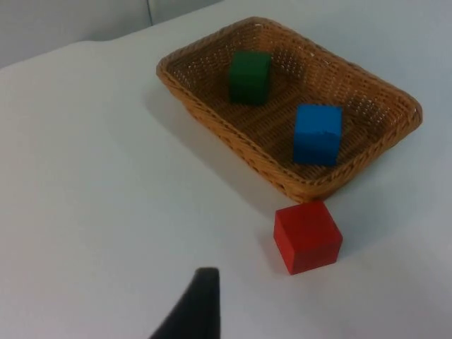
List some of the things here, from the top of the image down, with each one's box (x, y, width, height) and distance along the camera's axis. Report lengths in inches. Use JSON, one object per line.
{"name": "brown wicker basket", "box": [157, 18, 265, 185], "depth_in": 20.7}
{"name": "green cube", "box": [229, 51, 42, 54], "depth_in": 21.3}
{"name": "blue cube", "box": [293, 105, 49, 61], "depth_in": 18.6}
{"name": "red cube", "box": [274, 201, 69, 74], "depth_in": 15.8}

